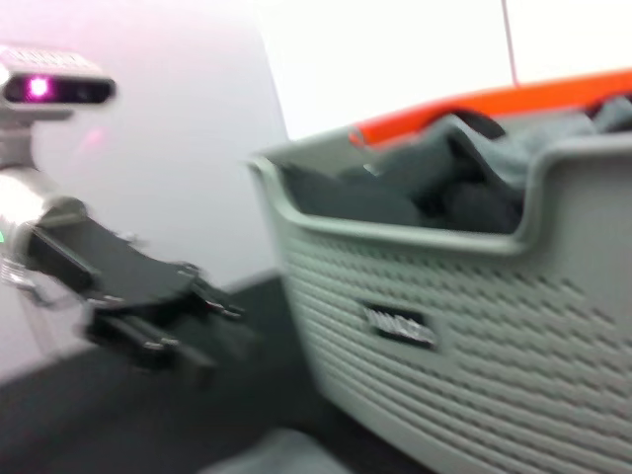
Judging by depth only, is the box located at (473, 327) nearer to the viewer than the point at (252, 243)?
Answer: Yes.
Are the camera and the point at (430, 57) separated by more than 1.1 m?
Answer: No.
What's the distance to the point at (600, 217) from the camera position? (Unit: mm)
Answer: 208 mm.
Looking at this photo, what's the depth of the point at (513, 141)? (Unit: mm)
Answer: About 394 mm from the camera.
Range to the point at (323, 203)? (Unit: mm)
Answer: 360 mm, roughly.
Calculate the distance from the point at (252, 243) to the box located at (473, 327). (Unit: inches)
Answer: Just about 25.1 in.
